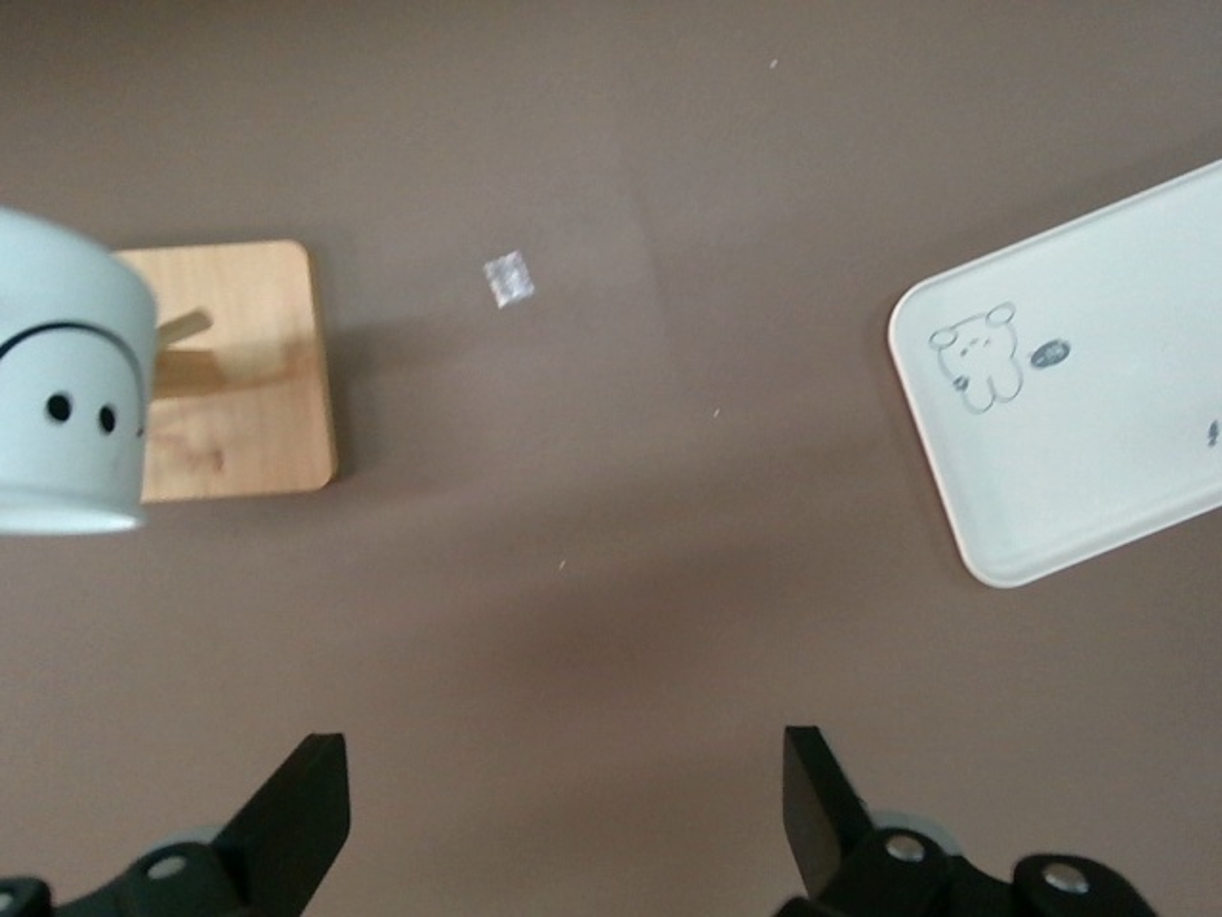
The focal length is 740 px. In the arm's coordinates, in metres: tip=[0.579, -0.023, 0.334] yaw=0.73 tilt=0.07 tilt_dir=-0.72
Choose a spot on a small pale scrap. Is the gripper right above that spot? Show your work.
Small pale scrap: pixel (506, 276)
Going straight down, the gripper lands at: (598, 482)
Gap right in the picture ≈ -0.056 m
Gap up in the picture ≈ 0.137 m
Picture right, in the arm's axes = (cos(yaw), sin(yaw)) = (cos(0.73), sin(0.73)) = (0.745, 0.667)
Picture up, in the arm's axes = (-sin(yaw), cos(yaw)) = (-0.667, 0.745)
Move = gap right × picture right + gap up × picture up = -0.056 × (0.745, 0.667) + 0.137 × (-0.667, 0.745) = (-0.133, 0.065) m
New position = tip + move = (0.579, -0.023) + (-0.133, 0.065) = (0.446, 0.042) m
Distance to move = √((-0.133)² + 0.065²) = 0.148 m
Lined up (within 0.02 m)? 0.148 ≥ 0.02, so no
